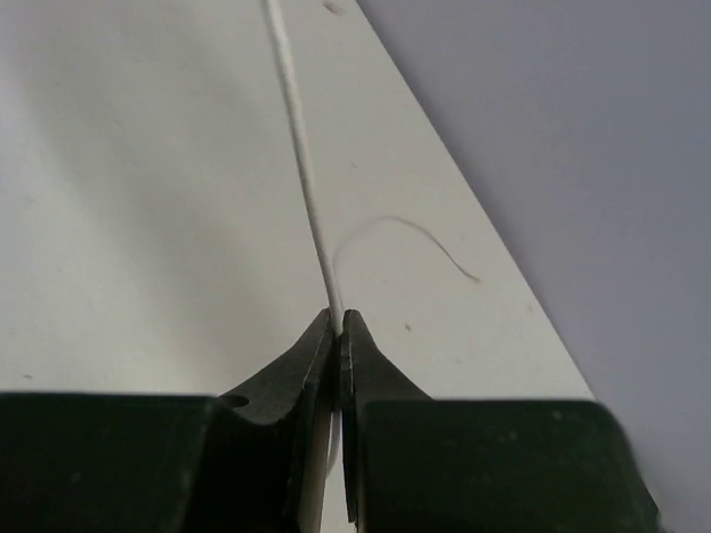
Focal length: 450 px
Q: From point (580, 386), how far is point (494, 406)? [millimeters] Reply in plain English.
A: The Euclidean distance from point (580, 386) to point (494, 406) measures 647 millimeters.
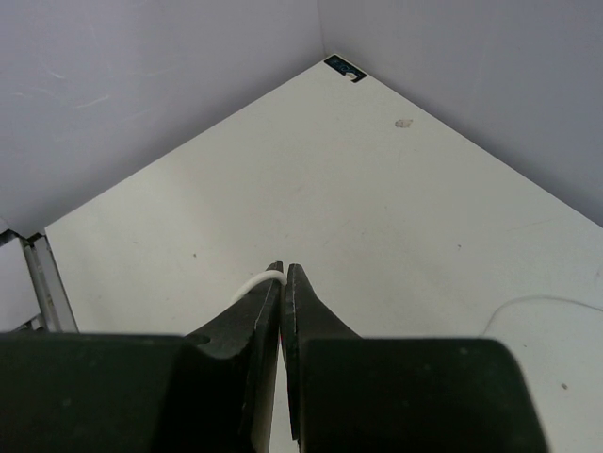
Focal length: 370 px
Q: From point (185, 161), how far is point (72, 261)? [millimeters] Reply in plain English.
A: The Euclidean distance from point (185, 161) to point (72, 261) measures 268 millimeters.
